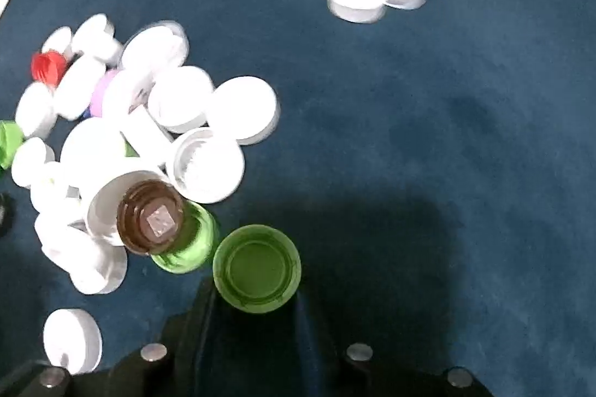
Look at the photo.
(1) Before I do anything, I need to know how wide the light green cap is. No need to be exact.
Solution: 30 mm
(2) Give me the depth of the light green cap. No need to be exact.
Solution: 113 mm
